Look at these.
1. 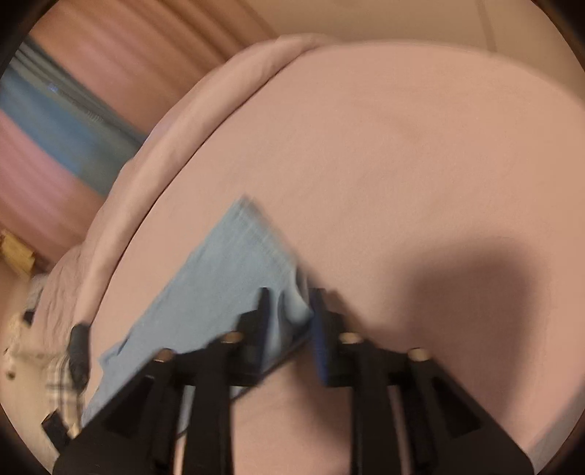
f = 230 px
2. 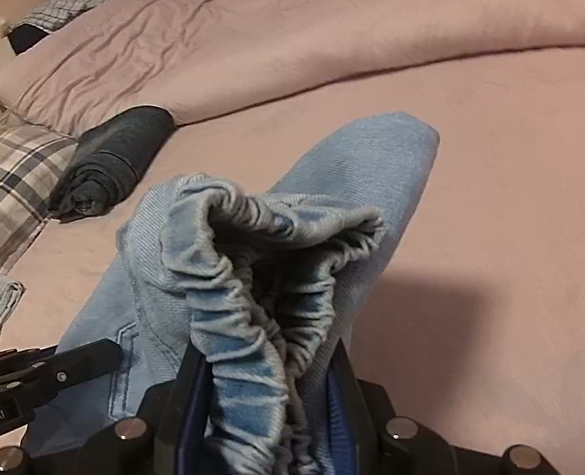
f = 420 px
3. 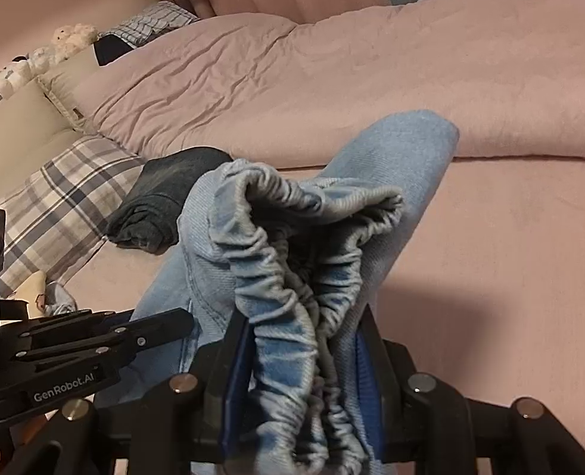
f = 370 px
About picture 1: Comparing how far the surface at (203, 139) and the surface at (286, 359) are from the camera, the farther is the surface at (203, 139).
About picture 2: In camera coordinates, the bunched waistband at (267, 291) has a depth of 11 cm.
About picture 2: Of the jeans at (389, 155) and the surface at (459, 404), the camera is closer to the jeans at (389, 155).
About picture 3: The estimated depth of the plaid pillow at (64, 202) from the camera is 69 cm.
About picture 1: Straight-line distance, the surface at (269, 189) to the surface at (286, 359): 16 cm.
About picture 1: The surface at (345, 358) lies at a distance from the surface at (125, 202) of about 64 cm.
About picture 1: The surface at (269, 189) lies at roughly 22 cm from the camera.
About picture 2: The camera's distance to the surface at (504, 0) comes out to 38 cm.
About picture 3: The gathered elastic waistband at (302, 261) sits 11 cm from the camera.
